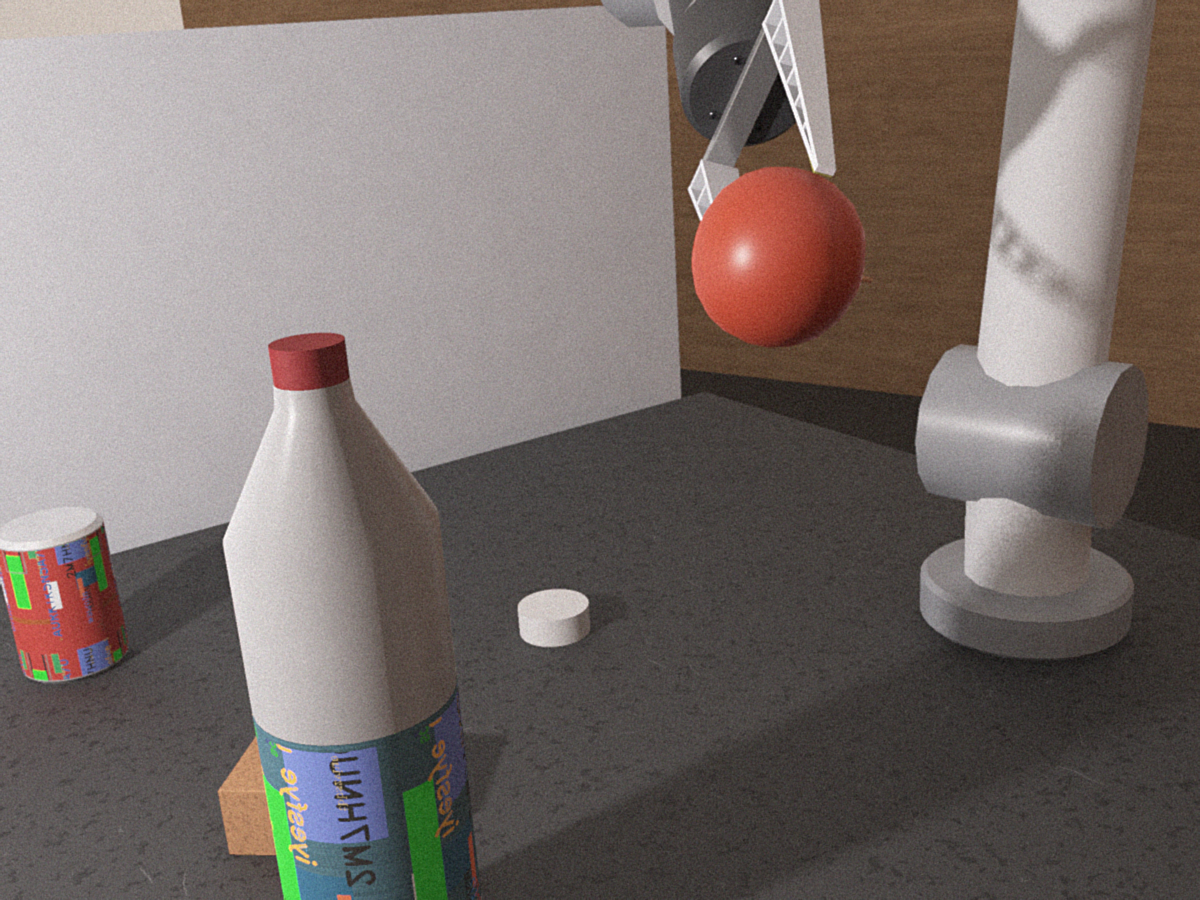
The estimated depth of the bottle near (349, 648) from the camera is 19 inches.
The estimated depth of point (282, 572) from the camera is 19 inches.
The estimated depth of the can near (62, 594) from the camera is 34 inches.
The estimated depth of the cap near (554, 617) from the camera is 35 inches.
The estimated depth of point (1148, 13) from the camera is 31 inches.
